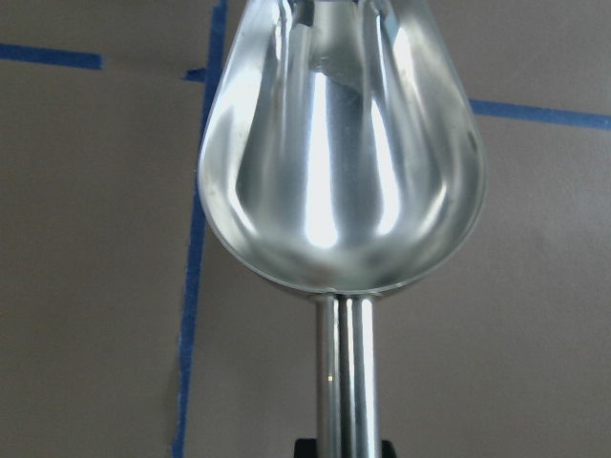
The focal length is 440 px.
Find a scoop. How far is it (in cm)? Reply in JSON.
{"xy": [342, 172], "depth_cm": 16.3}
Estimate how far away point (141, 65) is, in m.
0.292
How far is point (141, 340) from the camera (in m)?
0.305
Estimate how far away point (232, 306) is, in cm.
30.8
